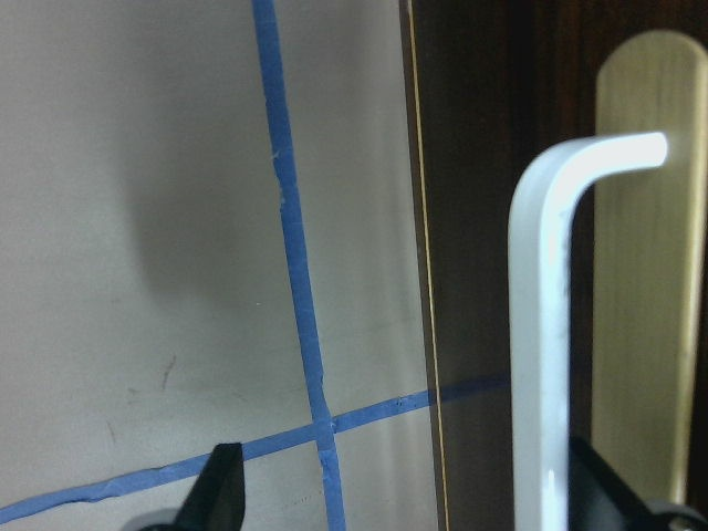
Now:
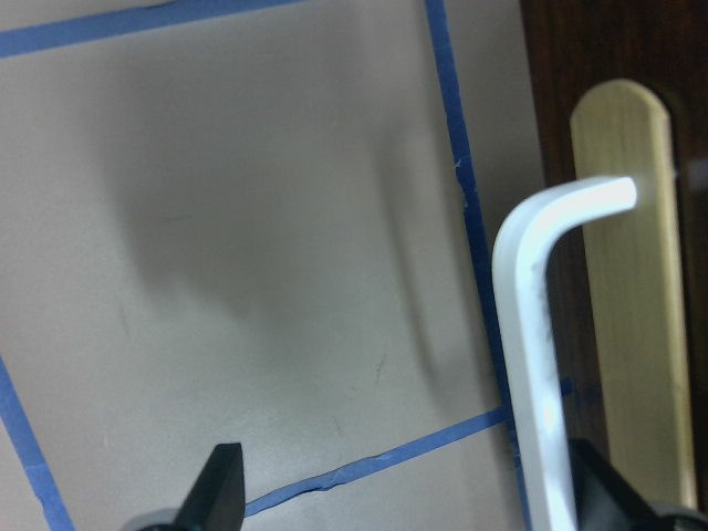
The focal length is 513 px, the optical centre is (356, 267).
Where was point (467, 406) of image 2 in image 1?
[271, 421]
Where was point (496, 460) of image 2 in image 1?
[302, 482]
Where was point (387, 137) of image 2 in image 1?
[192, 113]
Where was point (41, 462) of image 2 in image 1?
out of view
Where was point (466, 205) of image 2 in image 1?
[283, 200]
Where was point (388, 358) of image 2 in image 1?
[180, 361]
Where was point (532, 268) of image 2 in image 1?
moved
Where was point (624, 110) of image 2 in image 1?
moved
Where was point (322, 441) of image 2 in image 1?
[92, 447]
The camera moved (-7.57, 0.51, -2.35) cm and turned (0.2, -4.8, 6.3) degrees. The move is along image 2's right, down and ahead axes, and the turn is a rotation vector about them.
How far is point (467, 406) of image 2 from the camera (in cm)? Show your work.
In image 1: (271, 421)
Lens distortion: small
Corrected for the turn = (271, 421) rotated by (-0.2, 4.8, -6.3) degrees = (332, 428)
Disparity in x = 332 - 467 = -135 px
Pixels from centre = 332 - 356 = -24 px
Depth = (focal length * move right - pixels from centre * move ahead) / disparity = (513 * (-7.57) - (-24) * (-2.35)) / (-135) = (-3883.41 - 56.4) / (-135) = -3939.81 / (-135) = 29.2 cm
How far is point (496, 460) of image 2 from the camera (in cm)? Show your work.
In image 1: (302, 482)
Lens distortion: small
Corrected for the turn = (302, 482) rotated by (-0.2, 4.8, -6.3) degrees = (369, 486)
Disparity in x = 369 - 496 = -127 px
Pixels from centre = 369 - 356 = 13 px
Depth = (focal length * move right - pixels from centre * move ahead) / disparity = (513 * (-7.57) - 13 * (-2.35)) / (-127) = (-3883.41 - (-30.55)) / (-127) = -3852.86 / (-127) = 30.3 cm
